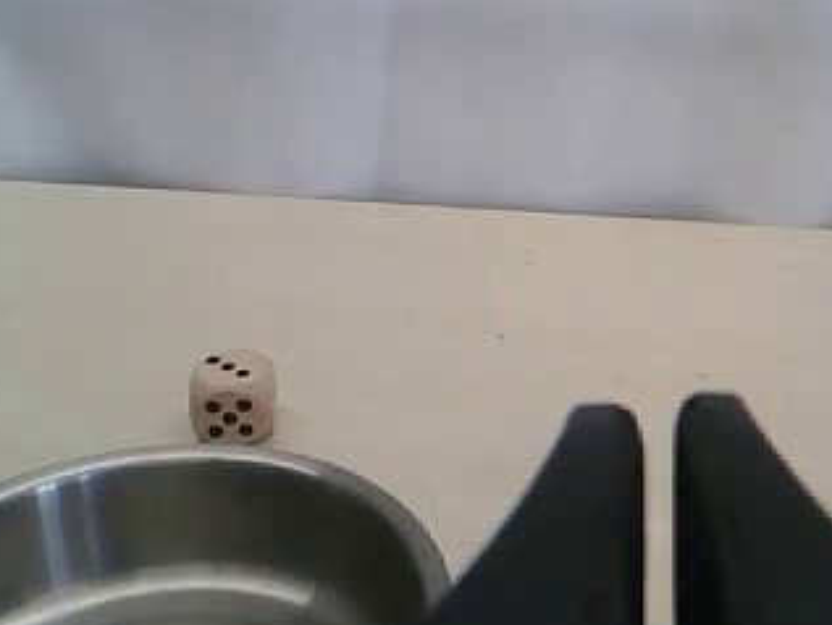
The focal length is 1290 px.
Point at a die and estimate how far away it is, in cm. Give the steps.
Position in the image: (234, 397)
Edges: (190, 399), (274, 399)
Apparent size = 274 - 190 = 84 px
Physical size ≈ 3.1 cm
Depth = focal length × physical size / apparent size = 1290 × 3.1 / 84 = 47.6 cm
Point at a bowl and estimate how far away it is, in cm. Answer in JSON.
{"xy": [114, 466], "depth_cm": 42.7}
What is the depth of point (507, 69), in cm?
68.3
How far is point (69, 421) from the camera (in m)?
0.512
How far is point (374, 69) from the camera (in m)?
0.687
